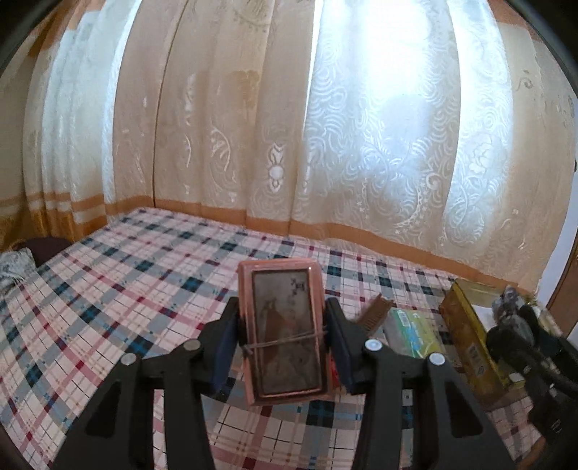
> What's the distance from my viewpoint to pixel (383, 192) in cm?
I'd say 34.9 centimetres.
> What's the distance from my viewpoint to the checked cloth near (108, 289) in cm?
I'd say 20.4 centimetres.
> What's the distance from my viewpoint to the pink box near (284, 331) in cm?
I'd say 9.8 centimetres.
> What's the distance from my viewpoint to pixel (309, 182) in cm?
I'd say 35.0 centimetres.
